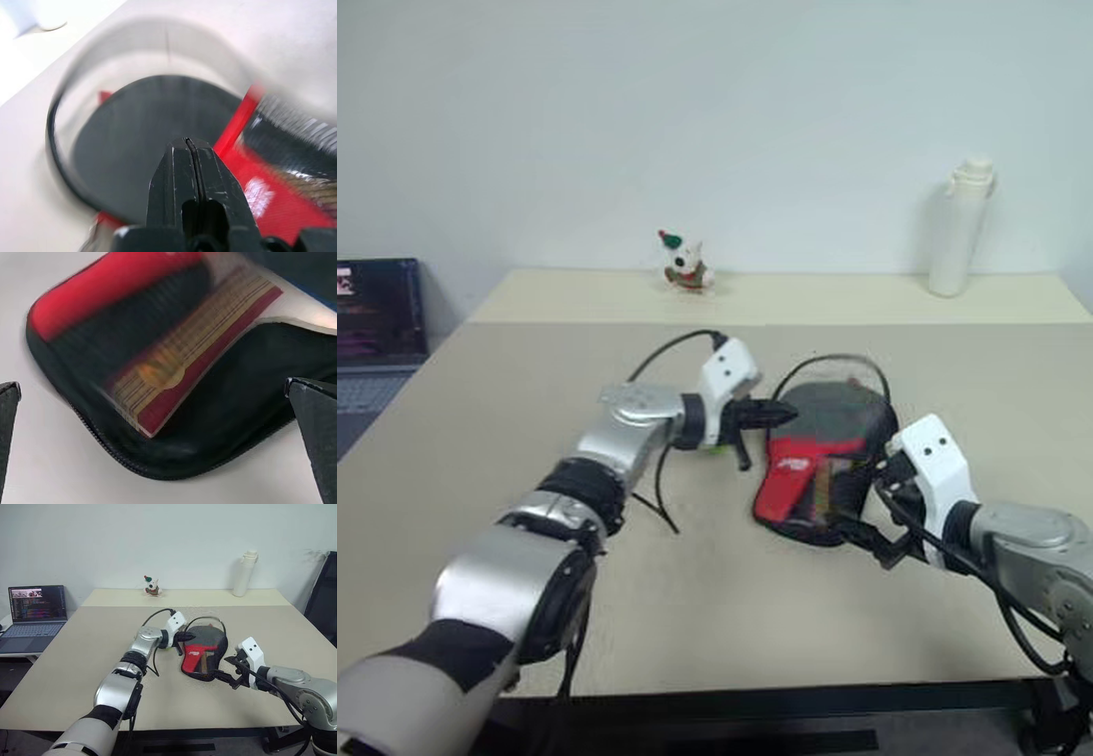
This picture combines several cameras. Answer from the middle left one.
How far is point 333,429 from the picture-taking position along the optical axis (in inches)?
3.60

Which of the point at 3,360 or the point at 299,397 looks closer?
the point at 299,397

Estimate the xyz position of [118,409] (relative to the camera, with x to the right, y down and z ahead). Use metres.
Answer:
(-0.023, 0.014, 0.185)

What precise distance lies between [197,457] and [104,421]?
0.044m

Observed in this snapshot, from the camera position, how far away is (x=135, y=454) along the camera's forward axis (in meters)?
0.185

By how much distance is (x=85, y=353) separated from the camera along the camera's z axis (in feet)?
0.647

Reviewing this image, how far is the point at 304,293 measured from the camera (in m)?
0.206

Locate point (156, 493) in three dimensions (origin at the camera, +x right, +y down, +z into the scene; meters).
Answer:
(-0.006, 0.052, 0.185)

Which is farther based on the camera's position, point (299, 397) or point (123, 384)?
point (123, 384)

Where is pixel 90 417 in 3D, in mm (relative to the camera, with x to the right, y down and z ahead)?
(-37, 19, 190)

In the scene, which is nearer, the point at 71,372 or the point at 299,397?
the point at 299,397

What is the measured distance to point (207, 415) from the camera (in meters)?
0.187

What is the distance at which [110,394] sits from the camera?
18.7 centimetres

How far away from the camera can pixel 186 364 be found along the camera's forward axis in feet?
0.628

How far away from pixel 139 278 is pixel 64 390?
0.070 metres

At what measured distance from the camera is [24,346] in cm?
22.6

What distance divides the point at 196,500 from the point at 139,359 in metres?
0.068

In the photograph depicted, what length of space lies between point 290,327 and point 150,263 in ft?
0.253

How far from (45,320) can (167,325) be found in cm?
6.4

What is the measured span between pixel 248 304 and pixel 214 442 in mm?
69

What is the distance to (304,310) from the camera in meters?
0.202
